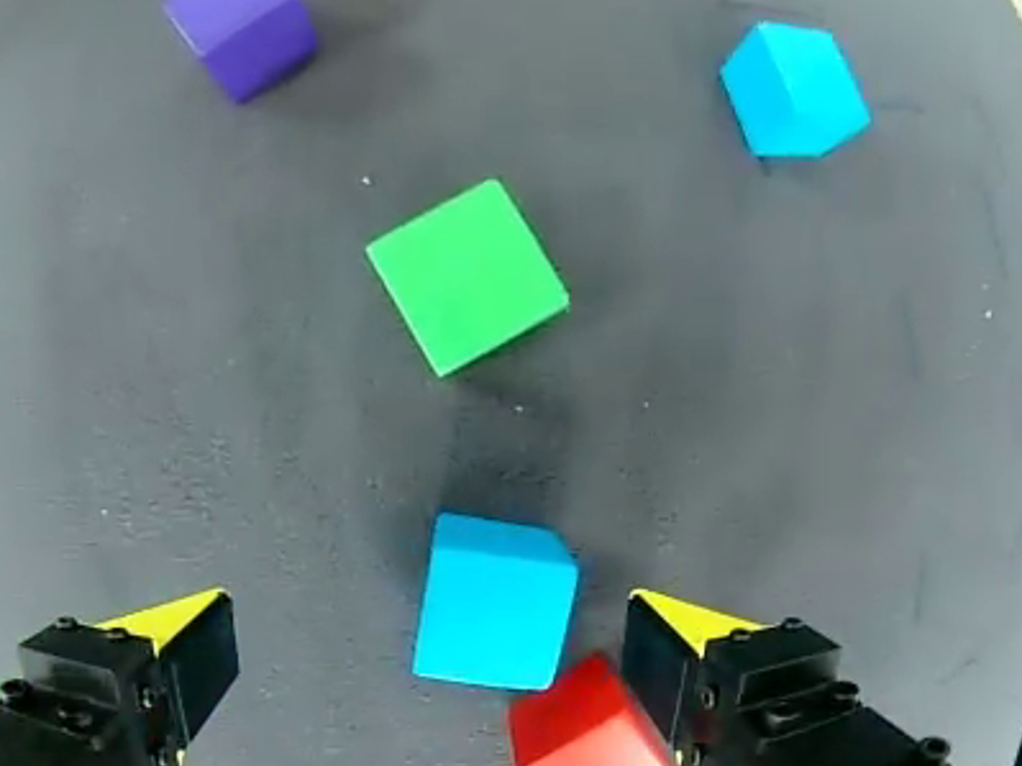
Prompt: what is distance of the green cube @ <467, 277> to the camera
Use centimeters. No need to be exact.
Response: 10 centimeters

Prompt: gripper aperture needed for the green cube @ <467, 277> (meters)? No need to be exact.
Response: 0.03 meters

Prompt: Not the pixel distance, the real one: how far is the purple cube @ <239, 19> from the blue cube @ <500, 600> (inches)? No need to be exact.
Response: 6 inches

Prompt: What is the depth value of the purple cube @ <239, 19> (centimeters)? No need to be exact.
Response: 10 centimeters

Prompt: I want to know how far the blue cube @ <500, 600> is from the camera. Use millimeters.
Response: 99 millimeters

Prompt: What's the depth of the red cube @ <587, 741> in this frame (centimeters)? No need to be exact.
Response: 10 centimeters

